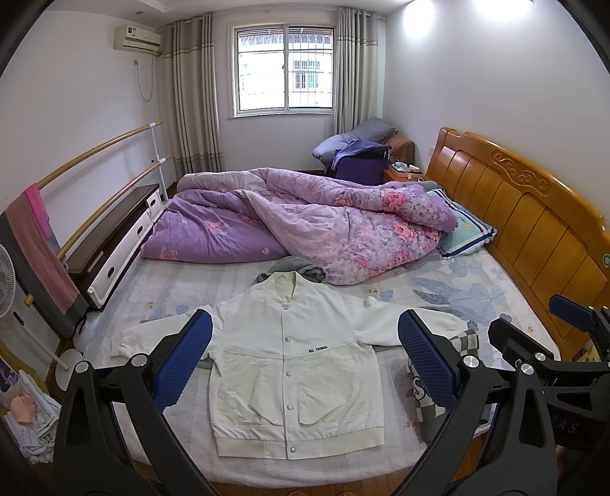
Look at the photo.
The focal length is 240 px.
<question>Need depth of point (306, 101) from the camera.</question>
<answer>Approx. 283.6 cm</answer>
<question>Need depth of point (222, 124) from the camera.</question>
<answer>Approx. 278.6 cm</answer>
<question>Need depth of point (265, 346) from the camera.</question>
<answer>Approx. 69.1 cm</answer>
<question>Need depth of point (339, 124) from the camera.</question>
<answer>Approx. 281.2 cm</answer>
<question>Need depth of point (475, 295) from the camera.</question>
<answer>Approx. 84.0 cm</answer>
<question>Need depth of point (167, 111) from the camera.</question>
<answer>Approx. 241.8 cm</answer>
